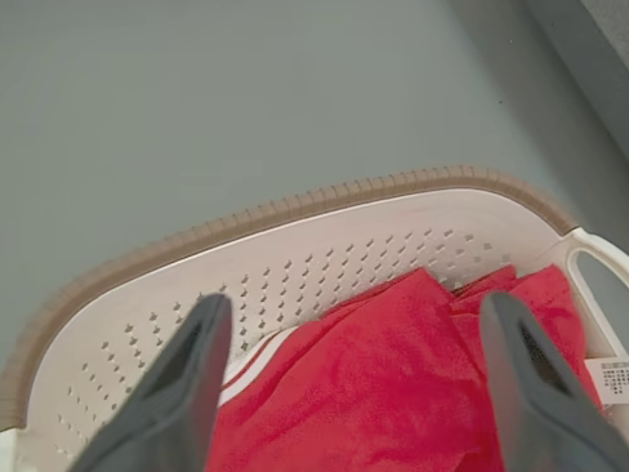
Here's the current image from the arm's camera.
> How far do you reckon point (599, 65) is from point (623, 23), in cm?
4 cm.
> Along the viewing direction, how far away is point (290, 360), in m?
0.39 m.
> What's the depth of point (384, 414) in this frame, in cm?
37 cm.
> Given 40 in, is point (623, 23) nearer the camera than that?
Yes.
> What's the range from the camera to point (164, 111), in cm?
51 cm.
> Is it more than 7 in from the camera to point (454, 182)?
Yes.
